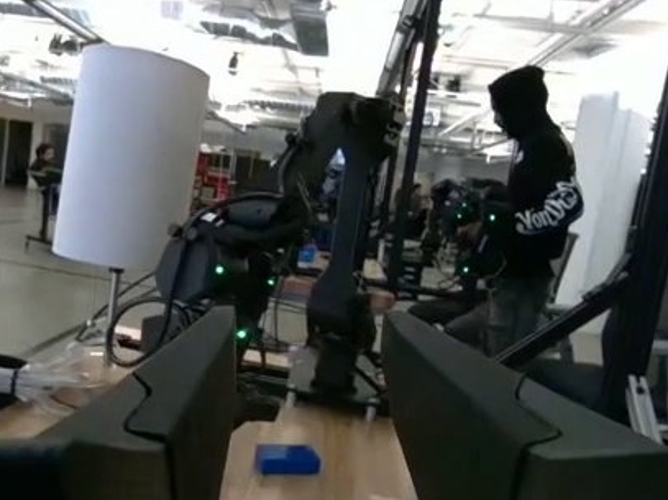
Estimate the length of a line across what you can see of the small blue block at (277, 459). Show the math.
Actual size ≈ 6.5 cm
Opposite edges: (255, 459), (319, 459)
Size in pixels = 319 - 255 = 64 px
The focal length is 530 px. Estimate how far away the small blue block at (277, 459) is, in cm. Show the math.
Depth = focal length * actual size / size in pixels = 530 * 6.5 / 64 = 53.8 cm
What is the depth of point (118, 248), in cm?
60.5
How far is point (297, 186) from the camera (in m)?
0.557
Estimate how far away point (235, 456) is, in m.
0.551
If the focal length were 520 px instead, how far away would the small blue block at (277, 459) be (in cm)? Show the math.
Depth = focal length * actual size / size in pixels = 520 * 6.5 / 64 = 52.8 cm
